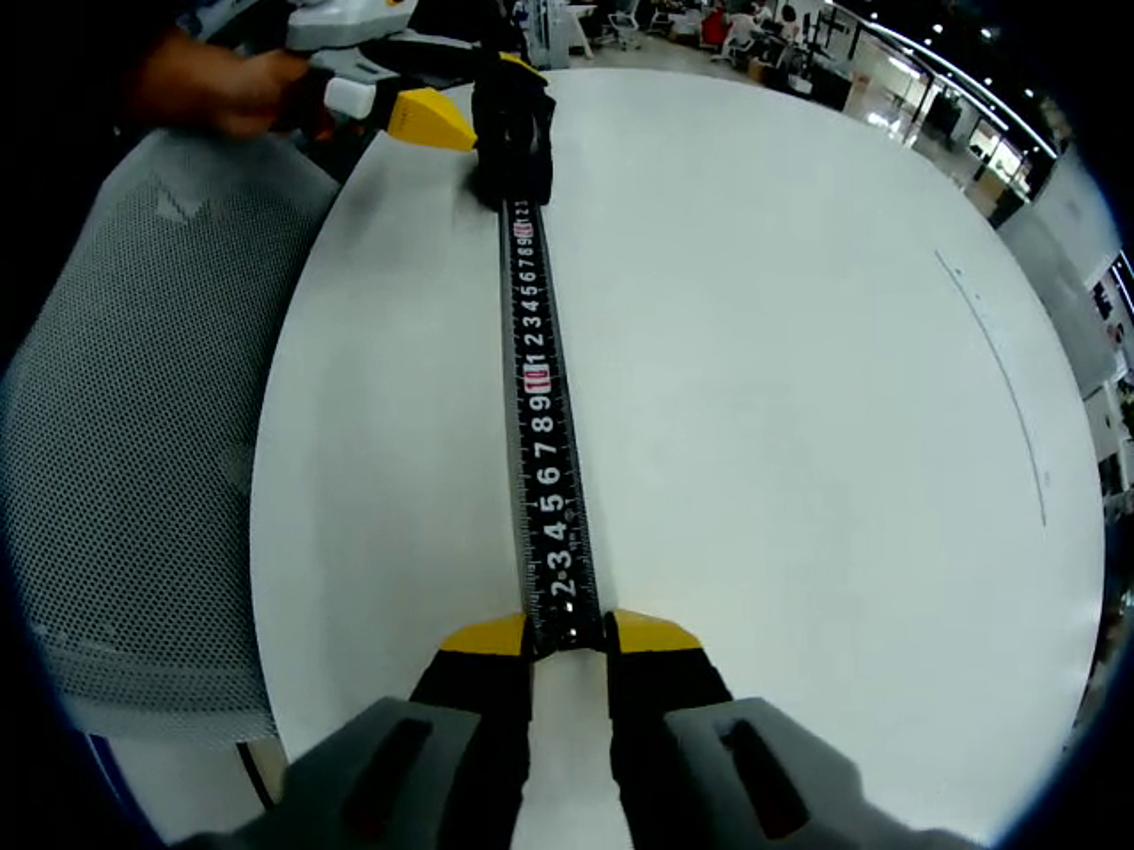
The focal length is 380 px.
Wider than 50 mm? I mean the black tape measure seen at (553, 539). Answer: No.
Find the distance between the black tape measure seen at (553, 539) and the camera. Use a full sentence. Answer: The distance between the lens and the black tape measure seen at (553, 539) is 0.117 m.
